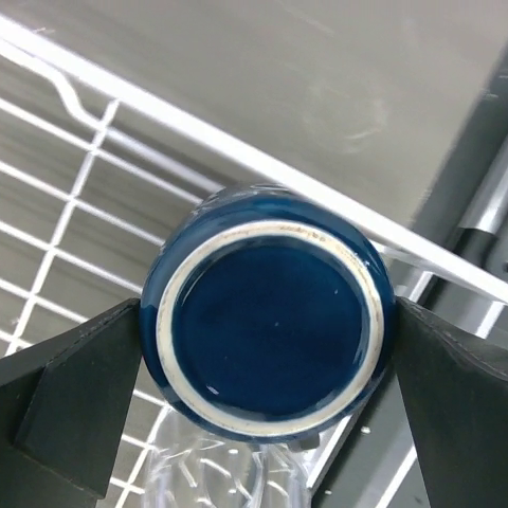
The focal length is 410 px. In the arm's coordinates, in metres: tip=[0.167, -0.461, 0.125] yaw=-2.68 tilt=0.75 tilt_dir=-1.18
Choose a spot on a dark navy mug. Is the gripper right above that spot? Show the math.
Dark navy mug: pixel (274, 349)
Where the gripper would land: (265, 307)
Error right in the picture ≈ 0.002 m
Error up in the picture ≈ -0.008 m
Picture right, in the arm's axes = (cos(yaw), sin(yaw)) = (cos(-2.68), sin(-2.68)) = (-0.895, -0.445)
Picture up, in the arm's axes = (-sin(yaw), cos(yaw)) = (0.445, -0.895)
Move = error right × picture right + error up × picture up = 0.002 × (-0.895, -0.445) + (-0.008) × (0.445, -0.895) = (-0.005, 0.006) m
Target = tip + move = (0.167, -0.461) + (-0.005, 0.006) = (0.162, -0.455) m
Length of the move = √((-0.005)² + 0.006²) = 0.008 m
Lined up (within 0.02 m)? 0.008 < 0.02, so yes
